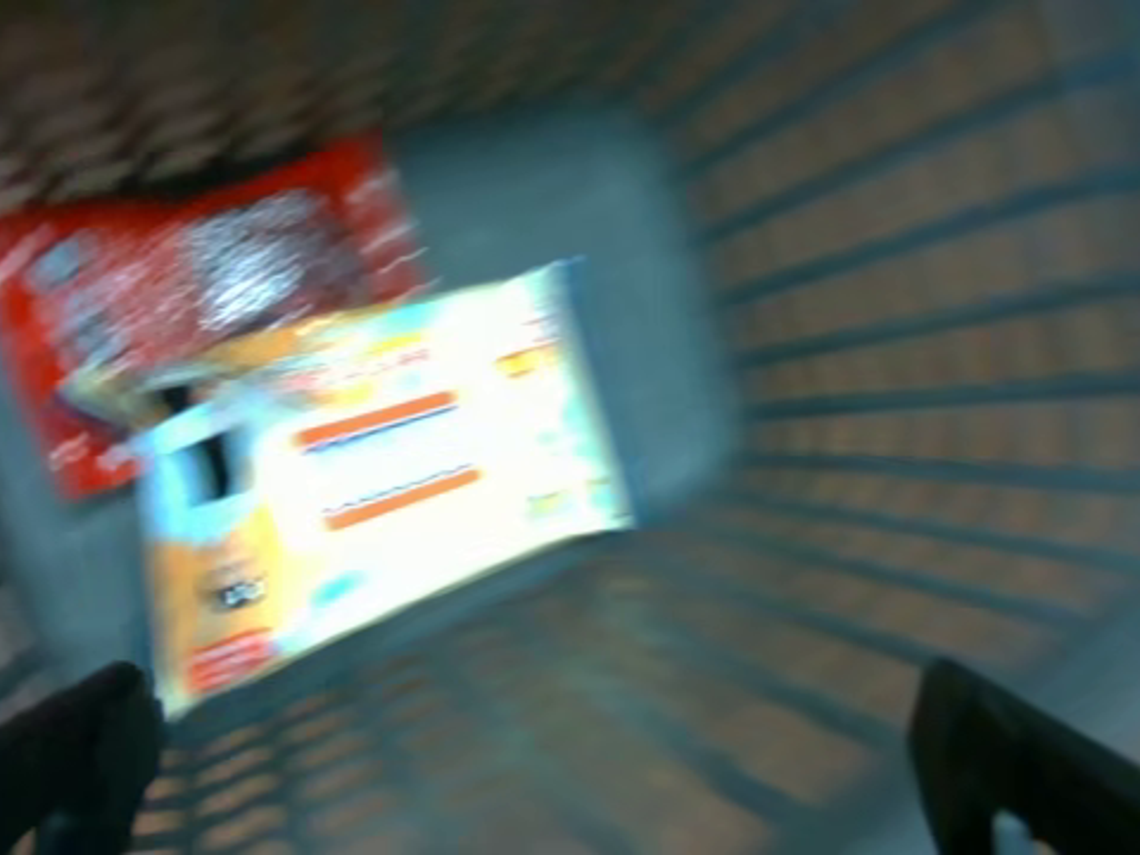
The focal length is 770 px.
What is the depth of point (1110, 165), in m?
0.24
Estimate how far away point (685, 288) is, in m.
0.41
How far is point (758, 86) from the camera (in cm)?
34.2
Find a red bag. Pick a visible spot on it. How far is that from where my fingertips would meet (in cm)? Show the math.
Where the fingertips would meet: pixel (528, 702), depth ~ 9.5 cm
Red bag: pixel (115, 283), depth ~ 29.6 cm
Ahead = object depth - fingertip depth = 29.6 - 9.5 = 20.1 cm
Right of the fingertips ~ -16.2 cm
Down from the fingertips ~ -9.0 cm
Straight-line distance = sqrt(ahead**2 + right**2 + down**2) = sqrt(20.1**2 + (-16.2)**2 + (-9.0)**2) = 27.3 cm
